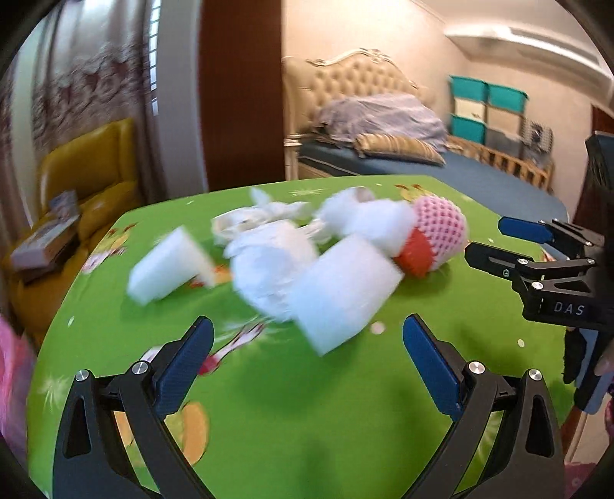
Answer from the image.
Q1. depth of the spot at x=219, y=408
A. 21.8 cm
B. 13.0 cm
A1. B

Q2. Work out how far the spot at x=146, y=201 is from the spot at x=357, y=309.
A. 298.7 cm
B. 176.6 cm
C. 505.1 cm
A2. B

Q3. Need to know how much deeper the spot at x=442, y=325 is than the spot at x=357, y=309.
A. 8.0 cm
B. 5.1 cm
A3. B

